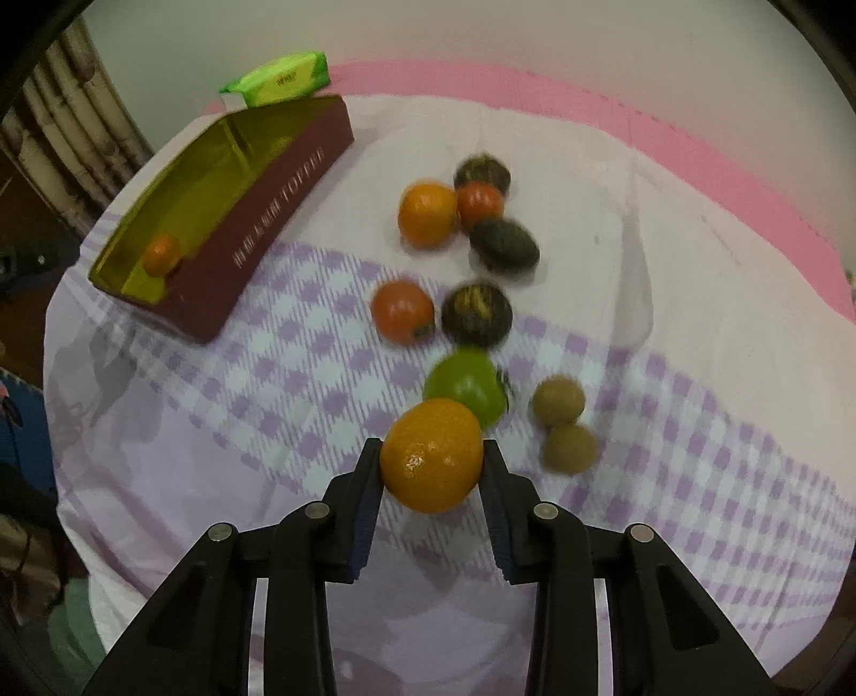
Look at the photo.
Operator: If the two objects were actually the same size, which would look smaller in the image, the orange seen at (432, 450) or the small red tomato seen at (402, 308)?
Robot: the small red tomato
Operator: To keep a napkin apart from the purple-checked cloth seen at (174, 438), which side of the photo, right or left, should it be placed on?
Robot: right
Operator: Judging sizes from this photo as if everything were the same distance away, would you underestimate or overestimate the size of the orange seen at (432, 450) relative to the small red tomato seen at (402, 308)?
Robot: overestimate
